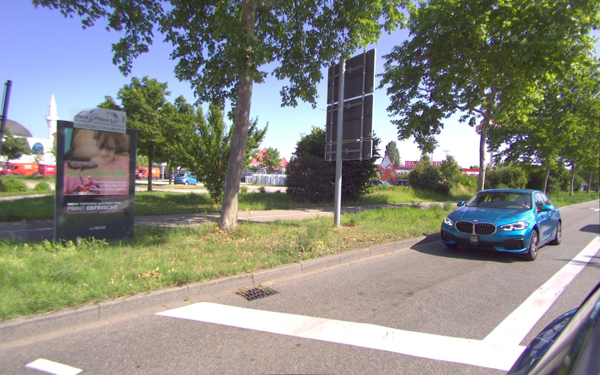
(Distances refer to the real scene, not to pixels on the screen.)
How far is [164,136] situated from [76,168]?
13.0 metres

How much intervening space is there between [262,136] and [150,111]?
816cm

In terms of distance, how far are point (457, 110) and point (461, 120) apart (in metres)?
2.77

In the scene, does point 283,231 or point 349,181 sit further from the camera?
point 349,181

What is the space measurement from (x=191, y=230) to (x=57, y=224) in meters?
2.63

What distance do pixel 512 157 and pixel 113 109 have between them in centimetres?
3098

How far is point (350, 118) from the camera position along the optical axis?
9184mm

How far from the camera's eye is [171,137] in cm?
2047

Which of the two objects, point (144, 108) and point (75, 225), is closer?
point (75, 225)

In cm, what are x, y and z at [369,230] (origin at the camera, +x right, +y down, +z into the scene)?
(200, 122, 840)

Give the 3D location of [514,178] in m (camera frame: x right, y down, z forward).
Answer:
(30.26, -0.67, 42.96)

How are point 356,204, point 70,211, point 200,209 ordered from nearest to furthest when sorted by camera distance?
point 70,211 → point 200,209 → point 356,204

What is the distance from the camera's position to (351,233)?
26.5ft

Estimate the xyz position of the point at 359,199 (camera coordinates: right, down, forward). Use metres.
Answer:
(4.23, 1.01, 20.68)

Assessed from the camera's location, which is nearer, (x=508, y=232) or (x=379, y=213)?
(x=508, y=232)

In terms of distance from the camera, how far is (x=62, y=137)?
5984 mm

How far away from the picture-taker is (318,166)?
18.3 m

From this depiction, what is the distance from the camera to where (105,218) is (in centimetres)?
652

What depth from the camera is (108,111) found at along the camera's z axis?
59.0ft

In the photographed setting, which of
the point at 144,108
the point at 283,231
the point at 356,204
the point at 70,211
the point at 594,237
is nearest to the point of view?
the point at 70,211

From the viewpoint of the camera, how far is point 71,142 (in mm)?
6095

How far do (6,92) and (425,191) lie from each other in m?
28.2

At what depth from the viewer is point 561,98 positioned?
22.7 m
